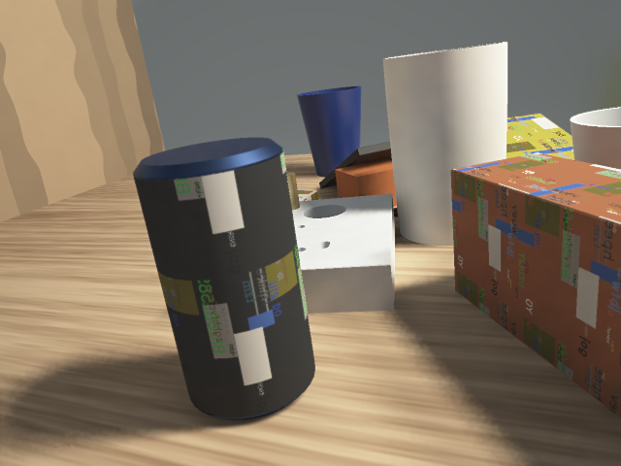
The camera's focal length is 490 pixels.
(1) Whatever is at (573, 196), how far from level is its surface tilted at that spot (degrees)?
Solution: 0
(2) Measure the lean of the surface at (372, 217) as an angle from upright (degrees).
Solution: 90
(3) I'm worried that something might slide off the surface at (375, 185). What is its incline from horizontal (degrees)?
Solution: 90
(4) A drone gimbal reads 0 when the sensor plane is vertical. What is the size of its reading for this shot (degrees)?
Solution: 19
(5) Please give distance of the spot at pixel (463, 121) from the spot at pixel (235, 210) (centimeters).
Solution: 22.8
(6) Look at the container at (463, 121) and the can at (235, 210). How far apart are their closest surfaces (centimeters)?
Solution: 16.9
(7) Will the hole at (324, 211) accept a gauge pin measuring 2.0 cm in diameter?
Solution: yes
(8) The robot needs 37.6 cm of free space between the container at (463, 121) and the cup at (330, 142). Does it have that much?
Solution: no
